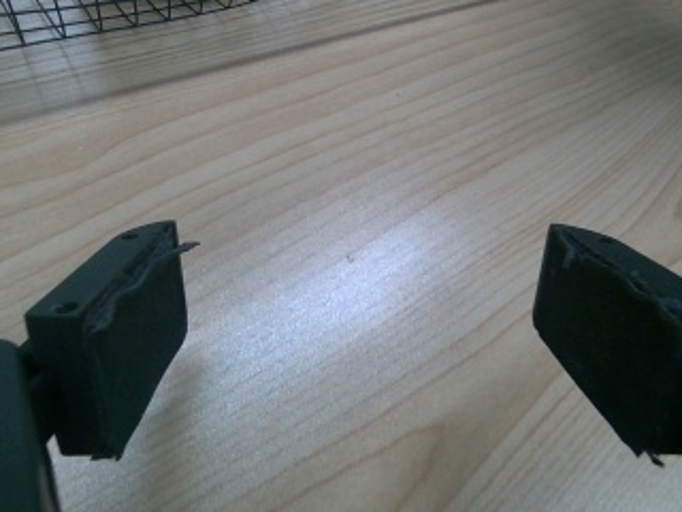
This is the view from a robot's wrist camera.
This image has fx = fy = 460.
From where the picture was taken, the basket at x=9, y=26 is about 171 mm away.
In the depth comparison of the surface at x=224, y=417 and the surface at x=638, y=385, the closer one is the surface at x=638, y=385.
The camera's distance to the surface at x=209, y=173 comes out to 153 mm.
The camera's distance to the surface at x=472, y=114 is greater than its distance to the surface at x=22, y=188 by 61 mm.
